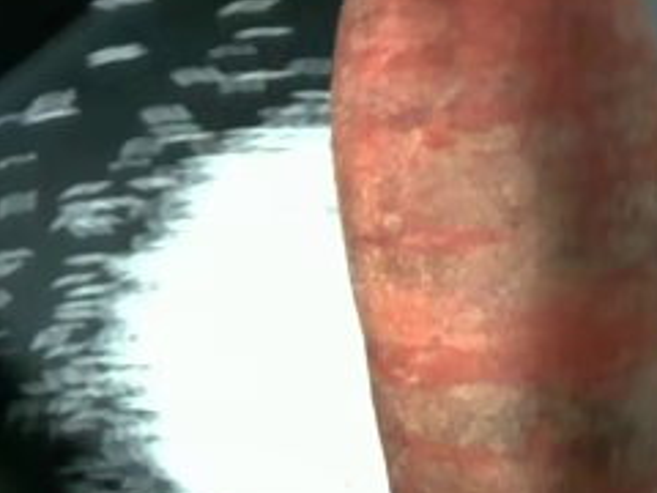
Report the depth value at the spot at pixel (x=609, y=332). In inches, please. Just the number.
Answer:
3.0
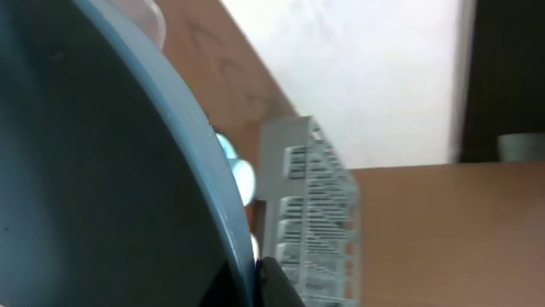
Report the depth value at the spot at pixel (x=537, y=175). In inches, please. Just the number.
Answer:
42.8
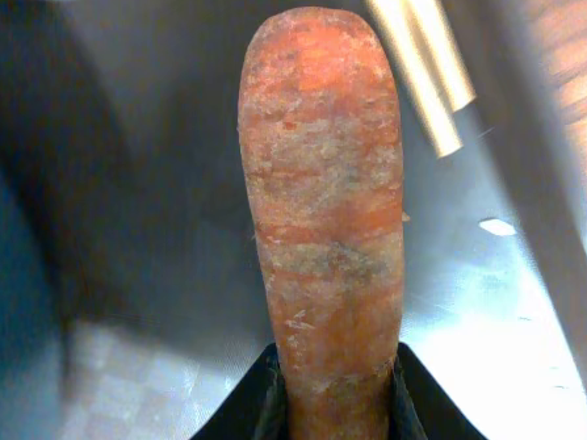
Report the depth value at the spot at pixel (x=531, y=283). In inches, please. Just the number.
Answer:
4.3
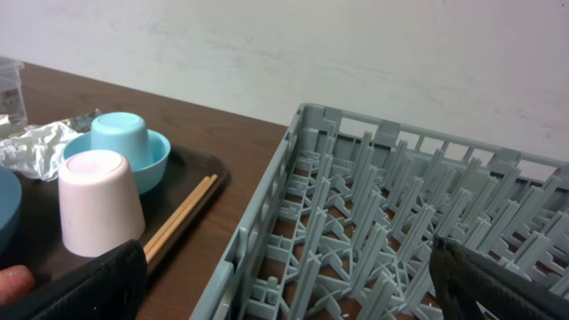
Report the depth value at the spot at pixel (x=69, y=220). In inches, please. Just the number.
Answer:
9.9
